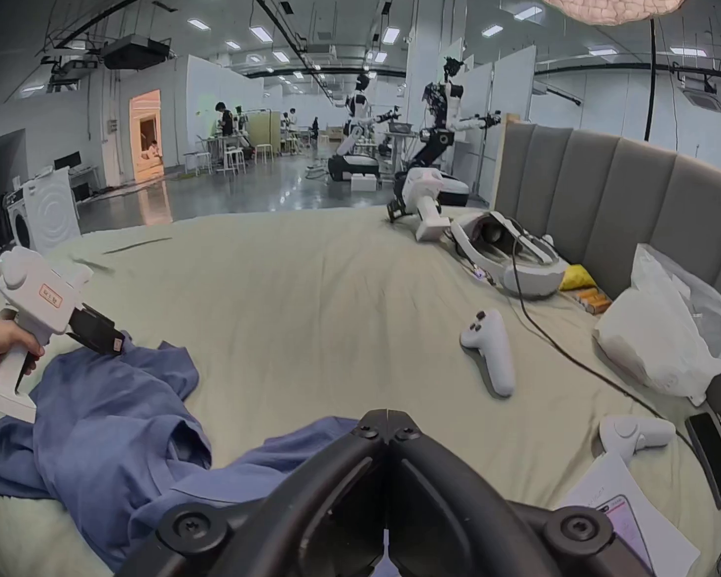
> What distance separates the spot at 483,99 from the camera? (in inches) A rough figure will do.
103in
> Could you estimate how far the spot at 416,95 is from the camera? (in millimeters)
4590mm
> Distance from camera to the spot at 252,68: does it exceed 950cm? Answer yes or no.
No
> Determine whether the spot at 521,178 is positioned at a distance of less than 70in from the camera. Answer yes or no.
Yes
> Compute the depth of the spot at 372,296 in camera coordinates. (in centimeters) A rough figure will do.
46cm
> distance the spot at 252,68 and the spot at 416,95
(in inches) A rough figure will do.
168in
